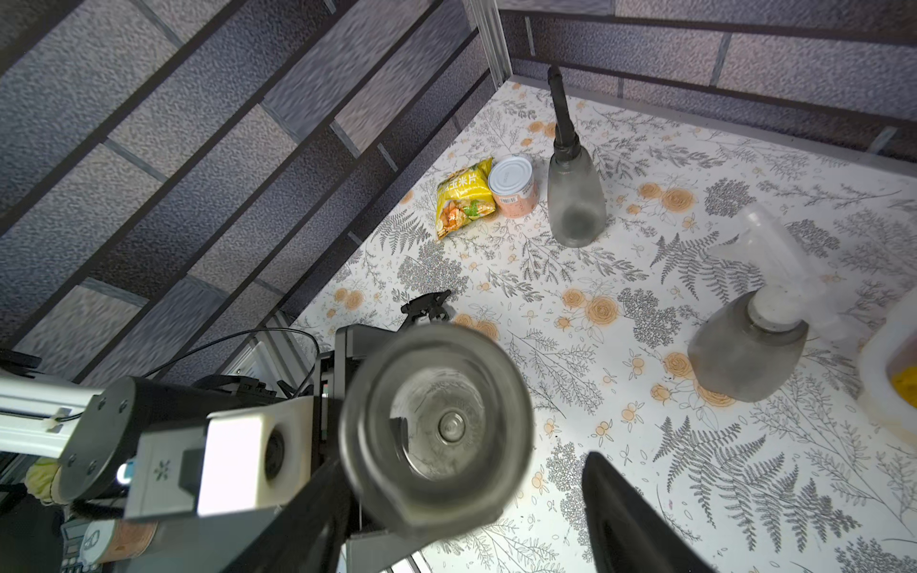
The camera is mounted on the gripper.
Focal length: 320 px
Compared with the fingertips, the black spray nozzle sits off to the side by 11.3 centimeters to the right.
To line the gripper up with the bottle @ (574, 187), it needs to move 13.9 centimeters to the right.
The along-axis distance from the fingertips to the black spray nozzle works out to 33.9 centimeters.
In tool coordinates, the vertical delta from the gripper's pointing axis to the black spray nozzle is 7.0 centimeters up.
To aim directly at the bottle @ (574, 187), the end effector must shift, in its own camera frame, up.
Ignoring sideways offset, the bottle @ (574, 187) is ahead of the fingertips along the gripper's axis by 35.9 centimeters.
